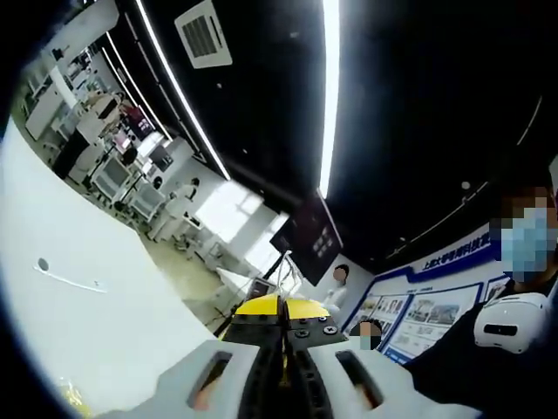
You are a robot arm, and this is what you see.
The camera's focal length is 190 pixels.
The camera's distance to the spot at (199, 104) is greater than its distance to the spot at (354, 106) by 5.5 ft.
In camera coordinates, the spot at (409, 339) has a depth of 4.0 ft.
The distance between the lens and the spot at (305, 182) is 11.6 ft.
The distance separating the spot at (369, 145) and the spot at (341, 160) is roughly 1.8 ft.
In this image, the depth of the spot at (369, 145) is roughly 6.5 ft.
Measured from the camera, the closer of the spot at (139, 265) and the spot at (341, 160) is the spot at (139, 265).
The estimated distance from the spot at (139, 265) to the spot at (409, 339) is 7.7 ft.
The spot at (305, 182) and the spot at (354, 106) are 6.5 ft apart.
